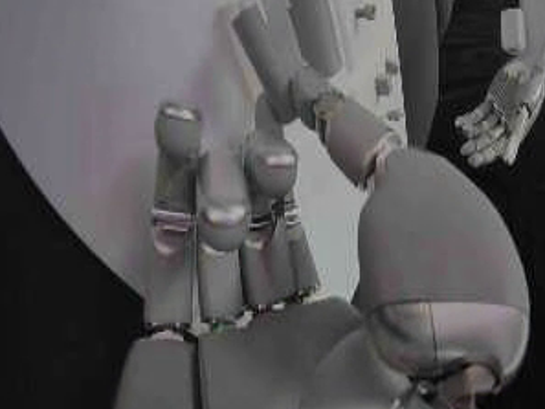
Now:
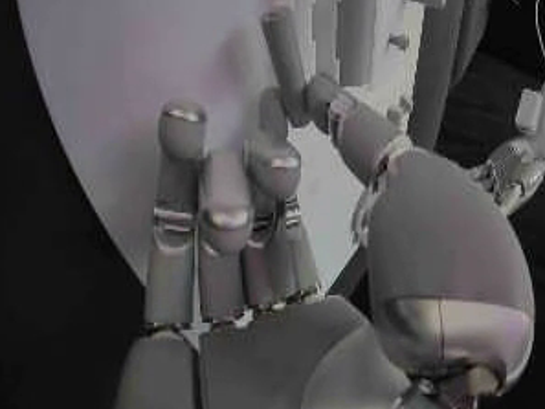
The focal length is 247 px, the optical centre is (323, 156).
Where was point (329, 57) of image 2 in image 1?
[298, 59]
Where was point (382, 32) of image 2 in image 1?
[348, 9]
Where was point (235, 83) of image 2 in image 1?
[214, 115]
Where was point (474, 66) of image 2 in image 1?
[458, 6]
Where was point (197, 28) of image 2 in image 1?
[165, 82]
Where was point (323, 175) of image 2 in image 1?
[324, 166]
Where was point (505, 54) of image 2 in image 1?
out of view
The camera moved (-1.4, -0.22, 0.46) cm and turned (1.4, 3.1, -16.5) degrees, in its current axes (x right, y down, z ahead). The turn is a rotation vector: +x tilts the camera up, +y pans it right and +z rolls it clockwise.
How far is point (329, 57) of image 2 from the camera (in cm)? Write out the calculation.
Same point in image 1: (298, 59)
Lens distortion: too large to triangulate
Estimated depth: about 16.4 cm
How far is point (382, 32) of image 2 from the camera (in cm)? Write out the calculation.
Same point in image 1: (348, 9)
Lens distortion: too large to triangulate
Estimated depth: about 20.9 cm
